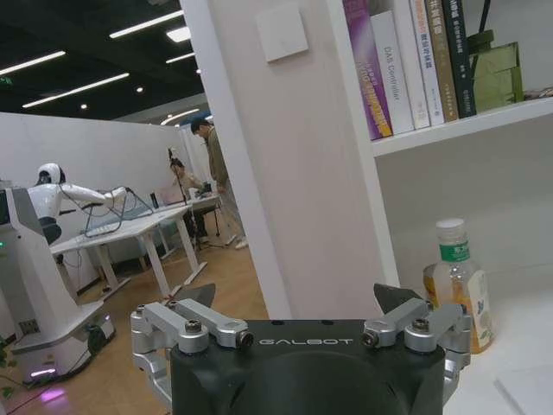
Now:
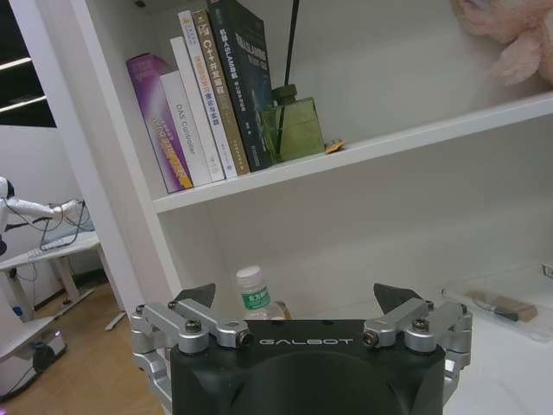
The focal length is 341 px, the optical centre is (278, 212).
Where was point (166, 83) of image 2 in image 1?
[376, 24]
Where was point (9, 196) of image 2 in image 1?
[61, 182]
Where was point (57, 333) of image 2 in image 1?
[107, 317]
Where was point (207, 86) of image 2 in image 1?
[424, 25]
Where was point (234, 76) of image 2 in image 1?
[455, 15]
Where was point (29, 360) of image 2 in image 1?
[85, 342]
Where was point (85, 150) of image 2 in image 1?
[232, 109]
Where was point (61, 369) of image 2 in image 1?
[114, 352]
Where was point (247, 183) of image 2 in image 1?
[478, 124]
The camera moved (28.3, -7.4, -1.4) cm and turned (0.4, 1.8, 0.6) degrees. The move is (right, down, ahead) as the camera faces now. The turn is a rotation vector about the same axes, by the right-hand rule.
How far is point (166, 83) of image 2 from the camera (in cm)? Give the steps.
Same point in image 1: (376, 24)
Lens distortion: small
With the camera's turn undone = (376, 24) rotated by (-0.4, -1.8, -0.6) degrees = (362, 28)
Disparity in x = 362 − 166 = 196 px
Pixels from centre = 362 − 278 = 84 px
Depth = (focal length × move right − pixels from centre × move ahead) / disparity = (341 × 28.3 − 84 × (-1.4)) / 196 = (9650.3 − (-117.6)) / 196 = 9767.9 / 196 = 49.8 cm
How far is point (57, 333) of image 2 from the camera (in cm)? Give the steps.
Same point in image 1: (107, 317)
Lens distortion: small
With the camera's turn undone = (107, 317) rotated by (-0.4, -1.8, -0.6) degrees = (94, 323)
Disparity in x = 94 − 57 = 37 px
Pixels from centre = 94 − 278 = -184 px
Depth = (focal length × move right − pixels from centre × move ahead) / disparity = (341 × 28.3 − (-184) × (-1.4)) / 37 = (9650.3 − 257.6) / 37 = 9392.7 / 37 = 253.9 cm
